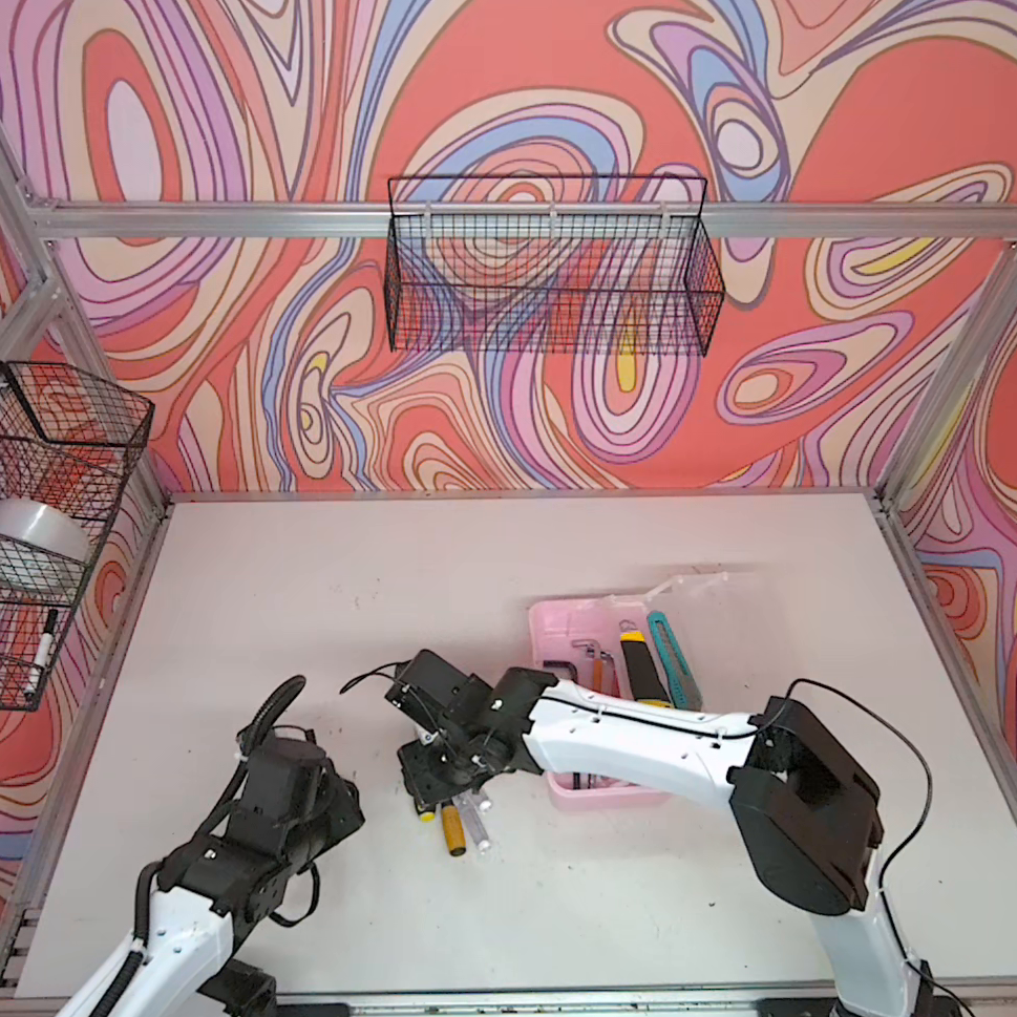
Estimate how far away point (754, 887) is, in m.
0.852
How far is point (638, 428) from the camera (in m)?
1.201
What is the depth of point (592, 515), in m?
1.273
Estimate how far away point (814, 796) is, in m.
0.539
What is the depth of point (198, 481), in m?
1.257
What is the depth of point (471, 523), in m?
1.276
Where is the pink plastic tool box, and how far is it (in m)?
(591, 642), 1.030 m
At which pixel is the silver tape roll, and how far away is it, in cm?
(33, 532), 74.5 cm
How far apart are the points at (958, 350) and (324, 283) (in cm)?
87.5
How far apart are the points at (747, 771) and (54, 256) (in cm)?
97.6
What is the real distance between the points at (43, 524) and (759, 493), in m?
1.032
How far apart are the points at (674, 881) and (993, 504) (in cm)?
66.0
